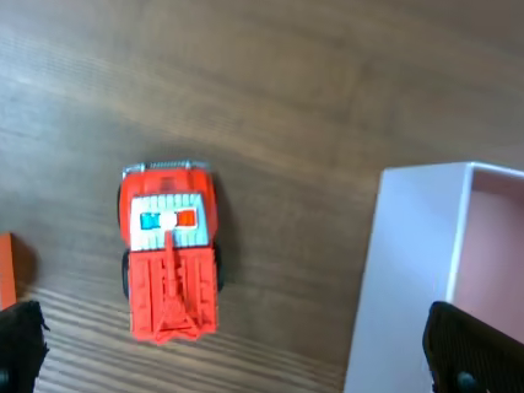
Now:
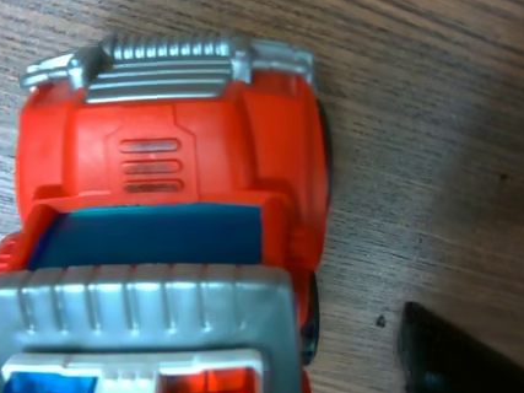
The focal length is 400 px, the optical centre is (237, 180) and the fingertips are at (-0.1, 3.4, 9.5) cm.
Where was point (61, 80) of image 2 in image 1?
[137, 170]
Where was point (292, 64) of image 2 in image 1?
[202, 167]
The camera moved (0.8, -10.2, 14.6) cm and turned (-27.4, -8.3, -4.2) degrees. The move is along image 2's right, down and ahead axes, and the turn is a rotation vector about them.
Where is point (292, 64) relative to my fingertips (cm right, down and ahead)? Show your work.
In image 1: (202, 167)
Lens distortion: small
Without the rotation = (202, 167) rotated by (27.4, 8.3, 4.2) degrees = (269, -45)
Parallax in y = -45 − 64 = -109 px
Pixels from centre = -45 − 180 = -225 px
Depth = (focal length × move down − pixels from centre × move ahead) / parallax = (400 × (-10.2) − (-225) × 14.6) / (-109) = (-4080 − (-3285)) / (-109) = -795 / (-109) = 7.3 cm
Right of the camera = (x − centre x) × depth / focal length = (292 − 237) × 7.3 / 400 = 1.0 cm
Down from the camera = (y − centre y) × depth / focal length = (64 − 180) × 7.3 / 400 = -2.1 cm
Offset = (right, down, depth) − fingertips = (1.0, -2.1, 7.3) − (-0.1, 3.4, 9.5) = (1.1, -5.5, -2.2) cm
Would closing now pinch that exact spot? no
